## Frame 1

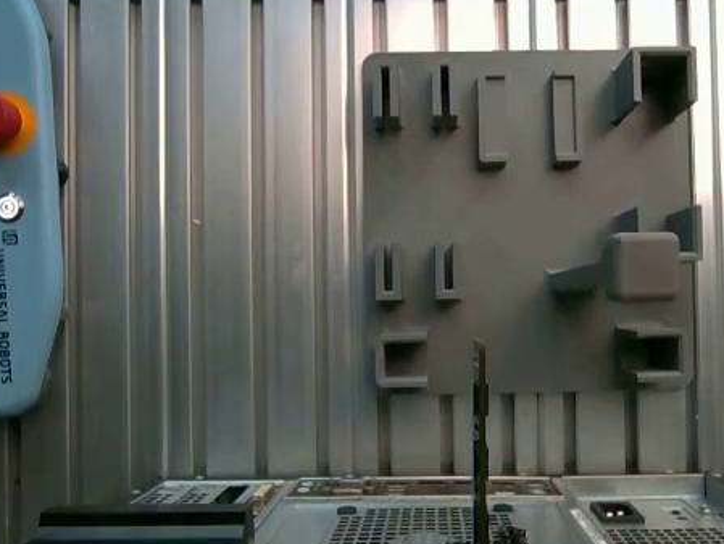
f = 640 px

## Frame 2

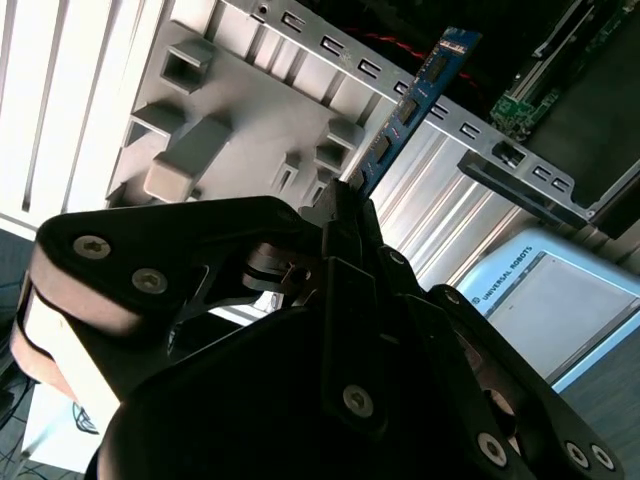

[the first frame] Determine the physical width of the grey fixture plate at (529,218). 198 millimeters
